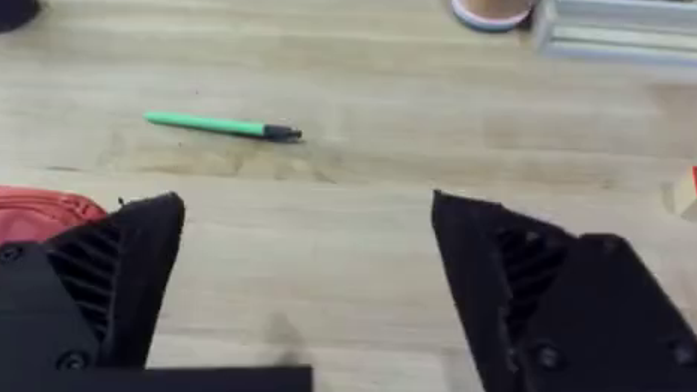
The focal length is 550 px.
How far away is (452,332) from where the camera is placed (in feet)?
1.29

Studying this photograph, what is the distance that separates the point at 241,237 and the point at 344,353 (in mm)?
119

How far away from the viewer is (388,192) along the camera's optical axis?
455 mm

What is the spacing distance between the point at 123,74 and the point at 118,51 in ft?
0.11

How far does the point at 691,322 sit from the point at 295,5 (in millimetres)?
455

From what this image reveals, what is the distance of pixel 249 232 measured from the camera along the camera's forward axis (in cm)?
42.7

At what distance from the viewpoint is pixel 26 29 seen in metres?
0.54

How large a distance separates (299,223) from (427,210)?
0.337ft

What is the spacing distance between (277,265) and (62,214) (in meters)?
0.15

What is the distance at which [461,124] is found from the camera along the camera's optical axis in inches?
19.67

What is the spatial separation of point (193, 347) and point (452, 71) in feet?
1.14

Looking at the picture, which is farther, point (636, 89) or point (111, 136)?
point (636, 89)

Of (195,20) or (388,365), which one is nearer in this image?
(388,365)

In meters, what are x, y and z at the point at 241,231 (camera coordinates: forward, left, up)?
(0.427, 0.084, -0.028)

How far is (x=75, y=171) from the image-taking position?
449 mm

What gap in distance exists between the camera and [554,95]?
1.731ft

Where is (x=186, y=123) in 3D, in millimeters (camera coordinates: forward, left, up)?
(475, 145, 65)

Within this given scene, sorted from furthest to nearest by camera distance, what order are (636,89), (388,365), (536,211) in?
(636,89), (536,211), (388,365)

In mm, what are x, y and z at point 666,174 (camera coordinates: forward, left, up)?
(482, -266, 19)

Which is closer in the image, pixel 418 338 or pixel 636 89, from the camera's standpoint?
pixel 418 338

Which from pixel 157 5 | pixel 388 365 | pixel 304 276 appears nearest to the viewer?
pixel 388 365

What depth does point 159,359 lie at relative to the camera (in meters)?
0.37

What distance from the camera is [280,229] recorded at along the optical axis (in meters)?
0.43
